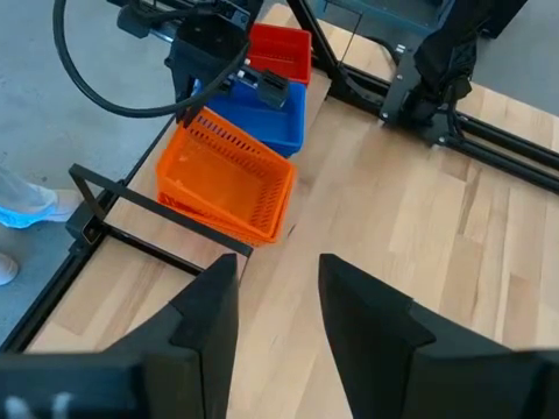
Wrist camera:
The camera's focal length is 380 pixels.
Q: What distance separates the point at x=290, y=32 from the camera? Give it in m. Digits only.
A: 0.595
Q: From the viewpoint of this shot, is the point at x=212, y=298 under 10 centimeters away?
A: Yes
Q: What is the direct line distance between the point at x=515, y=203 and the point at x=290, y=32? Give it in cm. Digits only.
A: 47.9
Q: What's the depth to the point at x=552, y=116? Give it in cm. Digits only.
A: 78.9
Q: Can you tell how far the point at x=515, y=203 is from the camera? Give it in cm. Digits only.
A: 67.8
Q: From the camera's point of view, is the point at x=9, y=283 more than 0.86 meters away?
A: Yes
